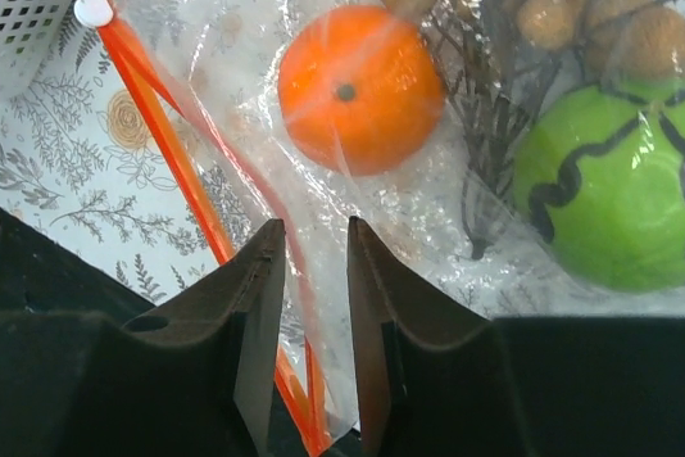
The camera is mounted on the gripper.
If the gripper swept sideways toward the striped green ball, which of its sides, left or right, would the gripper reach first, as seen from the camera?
Left
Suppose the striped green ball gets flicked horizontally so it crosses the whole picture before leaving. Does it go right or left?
Left
